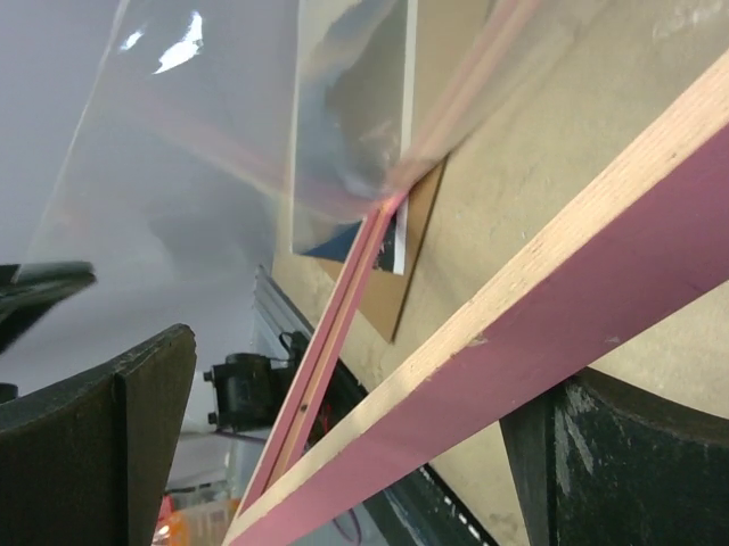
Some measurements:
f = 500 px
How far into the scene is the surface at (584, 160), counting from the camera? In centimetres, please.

31.9 cm, roughly.

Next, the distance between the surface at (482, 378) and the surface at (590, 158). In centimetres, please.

I'd say 26.2 cm.

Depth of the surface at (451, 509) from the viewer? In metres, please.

Around 0.428 m.

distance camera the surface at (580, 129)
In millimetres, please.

Roughly 321 mm.

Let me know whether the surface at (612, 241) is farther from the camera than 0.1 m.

no

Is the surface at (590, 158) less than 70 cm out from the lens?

yes

